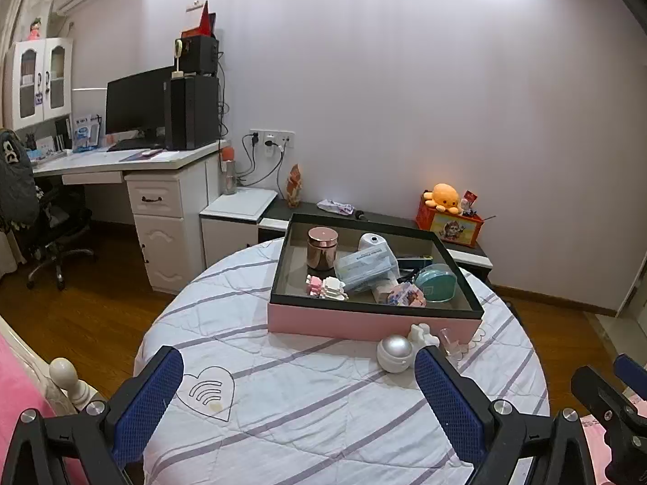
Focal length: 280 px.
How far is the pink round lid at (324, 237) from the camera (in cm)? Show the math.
True span ≈ 4.4 cm
Edge pixels: (308, 237), (337, 237)
Apparent span = 337 − 308 = 29 px
Distance from the camera = focal length × true span / apparent span = 280 × 4.4 / 29 = 42.5 cm
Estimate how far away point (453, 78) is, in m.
1.035
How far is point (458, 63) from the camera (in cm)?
97.7
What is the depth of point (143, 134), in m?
1.406
